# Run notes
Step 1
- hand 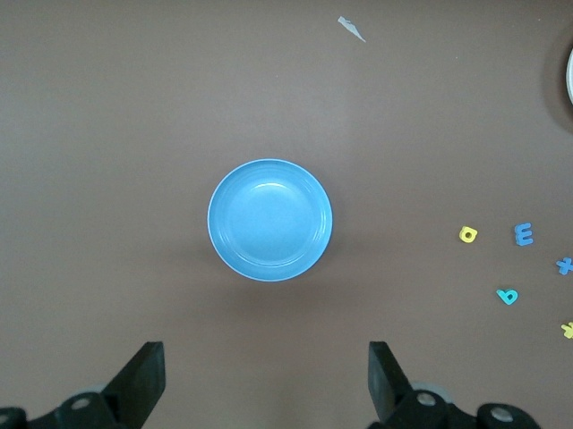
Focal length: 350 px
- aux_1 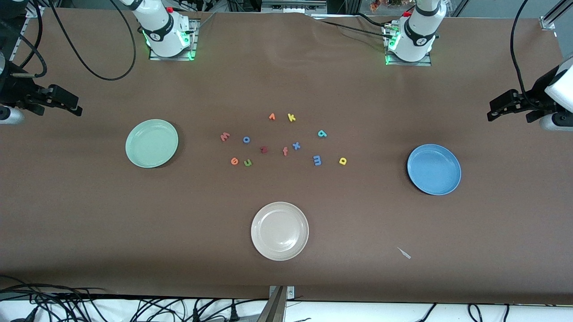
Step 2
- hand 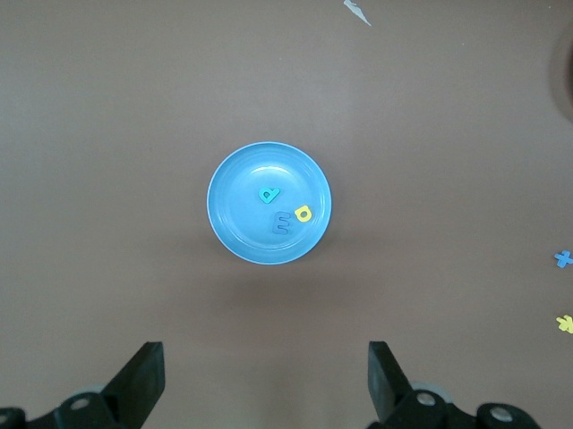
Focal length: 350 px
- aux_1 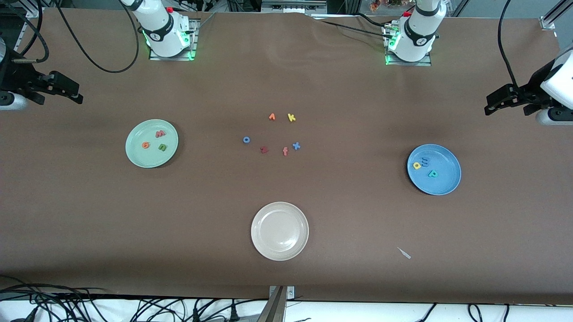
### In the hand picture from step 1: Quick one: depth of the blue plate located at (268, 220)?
around 57 centimetres

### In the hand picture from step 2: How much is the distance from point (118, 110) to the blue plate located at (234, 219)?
around 25 centimetres

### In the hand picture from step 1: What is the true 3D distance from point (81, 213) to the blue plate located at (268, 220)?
around 31 centimetres

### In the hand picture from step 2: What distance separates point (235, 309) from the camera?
around 61 centimetres

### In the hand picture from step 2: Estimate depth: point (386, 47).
around 54 centimetres

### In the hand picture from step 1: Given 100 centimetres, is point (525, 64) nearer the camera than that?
yes

